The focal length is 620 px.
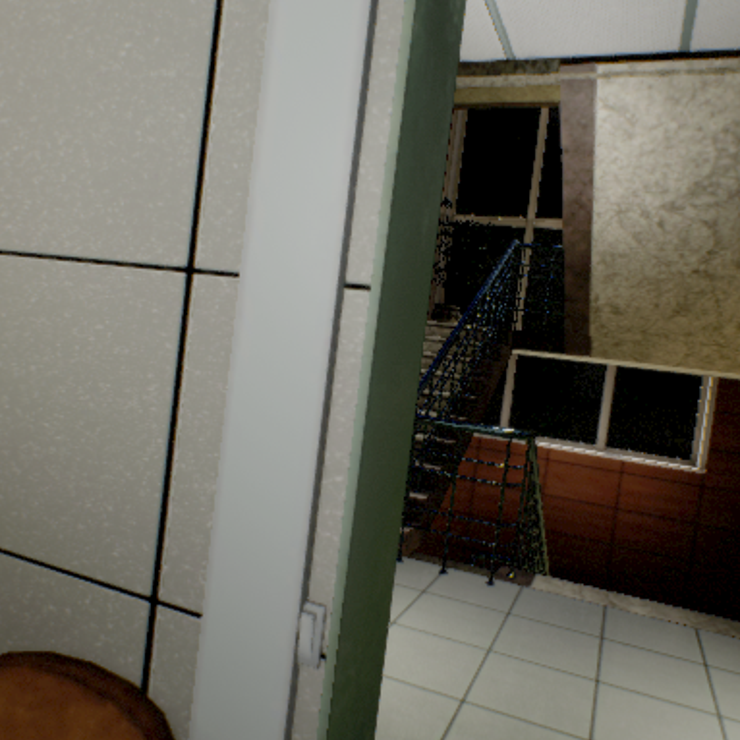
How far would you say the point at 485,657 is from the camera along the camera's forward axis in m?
2.85

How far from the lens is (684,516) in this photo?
7.90 metres

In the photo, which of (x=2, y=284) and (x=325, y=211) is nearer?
(x=325, y=211)

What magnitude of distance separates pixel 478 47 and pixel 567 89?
64 centimetres

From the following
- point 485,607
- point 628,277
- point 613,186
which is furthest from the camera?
point 628,277

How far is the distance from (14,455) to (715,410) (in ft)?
27.7

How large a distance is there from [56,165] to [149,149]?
185 millimetres

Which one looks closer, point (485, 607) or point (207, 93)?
point (207, 93)

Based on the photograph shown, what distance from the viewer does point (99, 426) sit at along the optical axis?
0.98 meters

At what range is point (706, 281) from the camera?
4.85 m

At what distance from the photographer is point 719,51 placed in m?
3.46

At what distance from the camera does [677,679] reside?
9.24ft

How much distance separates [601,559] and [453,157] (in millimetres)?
6173

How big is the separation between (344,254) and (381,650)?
2.05 ft

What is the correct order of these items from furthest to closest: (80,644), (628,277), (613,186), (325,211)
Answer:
(628,277) > (613,186) > (80,644) > (325,211)

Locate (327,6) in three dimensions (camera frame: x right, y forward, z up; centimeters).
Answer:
(-5, 81, 47)

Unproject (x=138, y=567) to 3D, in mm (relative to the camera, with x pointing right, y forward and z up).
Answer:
(-345, 943, -296)

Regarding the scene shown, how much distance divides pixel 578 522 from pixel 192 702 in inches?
328

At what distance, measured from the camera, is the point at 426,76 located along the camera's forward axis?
847mm

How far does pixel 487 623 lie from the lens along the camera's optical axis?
10.6 feet

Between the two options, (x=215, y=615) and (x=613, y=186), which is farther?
(x=613, y=186)

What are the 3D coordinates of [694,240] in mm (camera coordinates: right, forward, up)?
(2465, 4560, 976)

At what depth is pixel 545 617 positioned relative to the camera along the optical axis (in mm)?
3383
